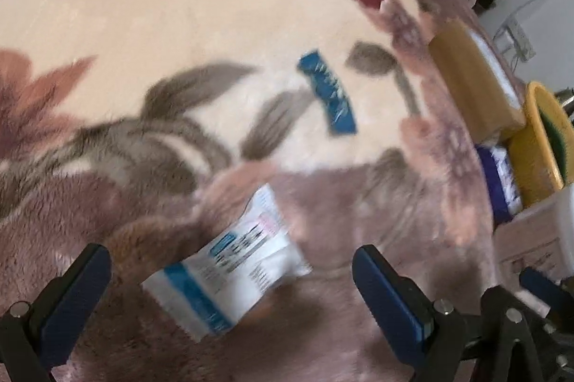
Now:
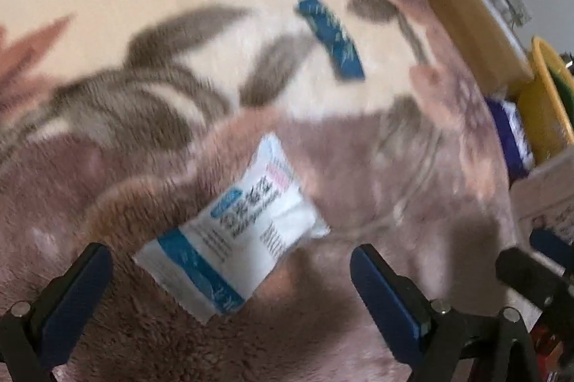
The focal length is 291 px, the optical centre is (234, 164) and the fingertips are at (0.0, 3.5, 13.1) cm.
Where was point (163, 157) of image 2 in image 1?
[172, 201]
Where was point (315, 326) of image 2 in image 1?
[292, 350]
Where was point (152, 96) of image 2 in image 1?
[165, 146]
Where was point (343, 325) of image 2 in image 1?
[317, 351]
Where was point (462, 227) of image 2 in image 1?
[439, 271]
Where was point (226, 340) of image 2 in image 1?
[215, 357]
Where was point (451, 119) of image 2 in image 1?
[437, 169]
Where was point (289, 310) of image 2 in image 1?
[270, 335]
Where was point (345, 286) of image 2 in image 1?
[322, 317]
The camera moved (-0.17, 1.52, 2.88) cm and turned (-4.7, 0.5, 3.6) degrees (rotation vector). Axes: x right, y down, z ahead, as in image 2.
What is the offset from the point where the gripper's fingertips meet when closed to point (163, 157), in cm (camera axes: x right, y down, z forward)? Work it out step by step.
Match in image 1: (172, 201)
Lens distortion: small
Without the rotation = (172, 201) rotated by (4.7, -0.5, -3.6) degrees = (172, 181)
Disparity in y = 181 − 157 = 24 px
Pixels from centre = 181 − 164 = 17 px
Depth = (focal length × move down − pixels from centre × move ahead) / disparity = (291 × 1.52 − 17 × 2.88) / 24 = (442.32 − 48.96) / 24 = 393.36 / 24 = 16.4 cm
Right of the camera = (x − centre x) × depth / focal length = (163 − 234) × 16.4 / 291 = -4.0 cm
Down from the camera = (y − centre y) × depth / focal length = (157 − 164) × 16.4 / 291 = -0.4 cm
Offset = (right, down, depth) − fingertips = (-4.0, -0.4, 16.4) − (0.0, 3.5, 13.1) = (-4.0, -3.9, 3.3) cm
If I closed now, would that point be between the fingertips? no
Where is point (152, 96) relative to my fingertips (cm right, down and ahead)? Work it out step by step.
Match in image 1: (165, 146)
Lens distortion: too large to triangulate
Estimated depth ≈ 16.5 cm
Right of the camera ≈ -4.9 cm
Down from the camera ≈ -4.1 cm
Offset = (right, down, depth) − fingertips = (-4.9, -4.1, 16.5) − (0.0, 3.5, 13.1) = (-4.9, -7.6, 3.4) cm
If I closed now, would that point be between the fingertips? no
